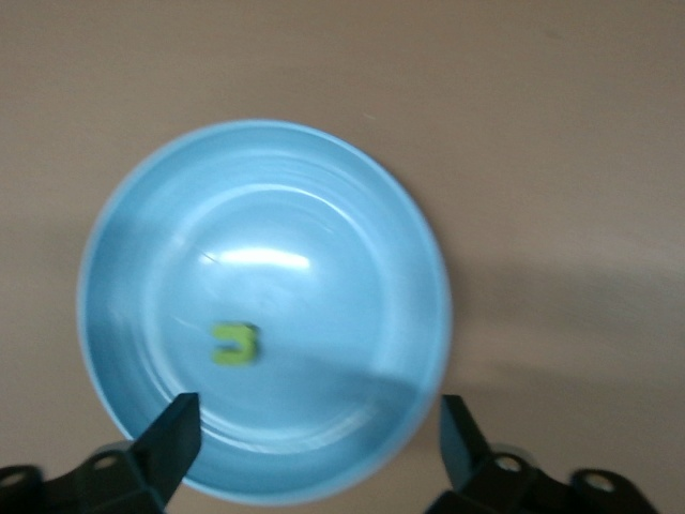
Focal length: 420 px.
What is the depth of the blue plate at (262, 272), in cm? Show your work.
Real span ≈ 19.8 cm
Edge pixels: (115, 192), (415, 428)
Span in pixels = √((415 - 115)² + (428 - 192)²) = 382 px
Depth = focal length · real span / span in pixels = 420 · 19.8 / 382 = 21.8 cm
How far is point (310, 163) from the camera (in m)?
0.219
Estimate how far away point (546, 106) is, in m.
0.218
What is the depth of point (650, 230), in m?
0.212
